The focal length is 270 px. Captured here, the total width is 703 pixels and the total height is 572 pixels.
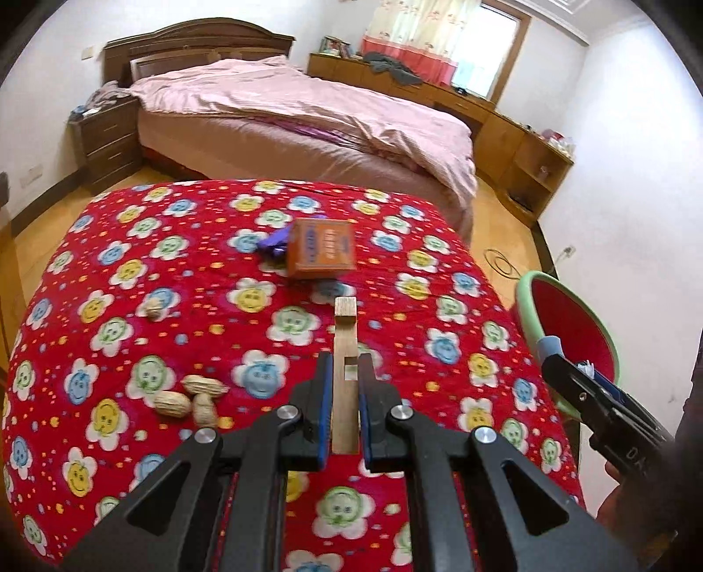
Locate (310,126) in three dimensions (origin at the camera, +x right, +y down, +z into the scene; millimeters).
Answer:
(-135, -589, 837)

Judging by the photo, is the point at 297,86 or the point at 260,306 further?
the point at 297,86

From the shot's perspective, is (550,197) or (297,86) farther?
(550,197)

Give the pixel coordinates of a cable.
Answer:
(501, 264)

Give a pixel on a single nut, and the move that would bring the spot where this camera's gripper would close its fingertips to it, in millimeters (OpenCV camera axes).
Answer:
(154, 308), offset (-155, -21, 45)

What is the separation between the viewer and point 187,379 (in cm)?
15.2

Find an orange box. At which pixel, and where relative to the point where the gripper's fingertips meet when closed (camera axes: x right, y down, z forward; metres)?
(321, 253), offset (-0.021, -0.064, 0.080)

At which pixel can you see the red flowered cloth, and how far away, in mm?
[176,273], 213 mm

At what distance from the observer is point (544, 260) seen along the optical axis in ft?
5.293

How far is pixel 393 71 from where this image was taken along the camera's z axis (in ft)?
7.351

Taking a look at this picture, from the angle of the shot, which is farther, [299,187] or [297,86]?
[297,86]

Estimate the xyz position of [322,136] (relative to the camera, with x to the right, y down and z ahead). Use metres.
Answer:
(-0.088, -0.538, 0.828)

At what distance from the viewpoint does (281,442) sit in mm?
65

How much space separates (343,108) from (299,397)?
129.8cm

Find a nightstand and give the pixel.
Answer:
[110,137]

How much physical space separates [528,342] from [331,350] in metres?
0.227

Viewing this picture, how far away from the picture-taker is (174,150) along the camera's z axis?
1.041 metres

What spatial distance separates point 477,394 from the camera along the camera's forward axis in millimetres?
204

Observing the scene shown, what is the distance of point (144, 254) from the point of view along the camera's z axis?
217 millimetres

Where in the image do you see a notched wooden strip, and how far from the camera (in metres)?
(345,348), 0.120 metres

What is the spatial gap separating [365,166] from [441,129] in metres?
0.748

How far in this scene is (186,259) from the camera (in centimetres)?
22.6

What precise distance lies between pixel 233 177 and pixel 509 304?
145.1 cm
